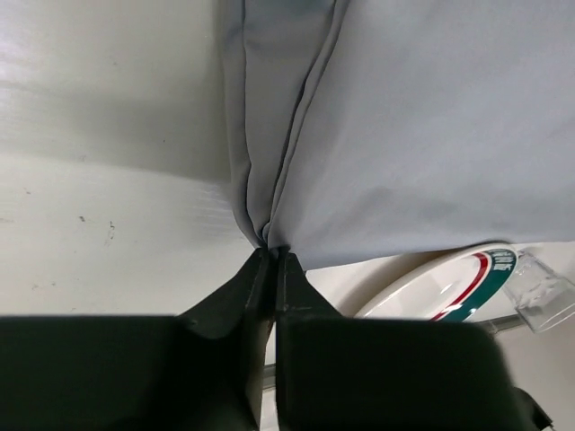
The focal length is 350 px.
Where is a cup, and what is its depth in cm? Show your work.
Location: (542, 295)
Opposite edges: (522, 318), (554, 271)
Apparent size = sqrt((554 - 522)^2 + (318 - 271)^2) = 57 px
Actual size ≈ 5.8 cm
Depth = focal length * actual size / apparent size = 350 * 5.8 / 57 = 35.6 cm
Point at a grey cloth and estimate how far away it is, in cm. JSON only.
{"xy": [428, 139], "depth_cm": 18.6}
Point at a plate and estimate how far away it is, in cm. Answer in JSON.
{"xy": [446, 289], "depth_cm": 35.5}
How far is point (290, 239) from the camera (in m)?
0.160
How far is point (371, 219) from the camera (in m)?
0.205
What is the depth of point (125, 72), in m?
0.109
